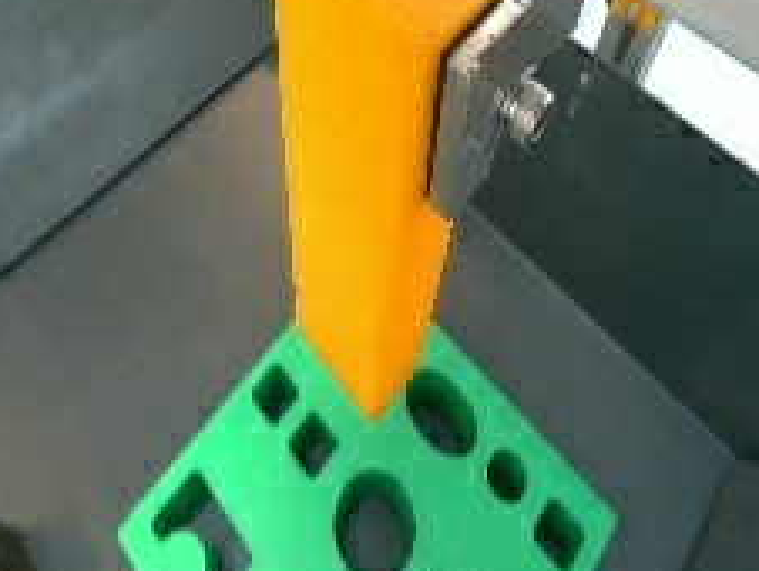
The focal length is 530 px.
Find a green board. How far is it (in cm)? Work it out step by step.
Position in the image: (293, 518)
Opposite edges: (152, 487), (589, 487)
Size in pixels = 589 - 152 = 437 px
Physical size ≈ 28.8 cm
Depth = focal length × physical size / size in pixels = 530 × 28.8 / 437 = 34.9 cm
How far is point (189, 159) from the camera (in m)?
0.531
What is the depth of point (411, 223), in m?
0.137
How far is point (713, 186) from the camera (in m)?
0.344
